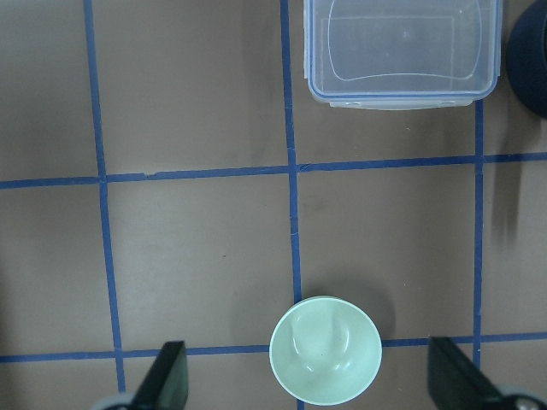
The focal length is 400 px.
The surface at (127, 166) appears at a camera distance of 50.9 cm.
The surface at (33, 241) appears at a camera distance of 52.1 cm.
The surface at (90, 284) appears at a camera distance of 52.6 cm.
The surface at (481, 182) appears at a camera distance of 50.5 cm.
The surface at (295, 359) appears at a camera distance of 52.5 cm.
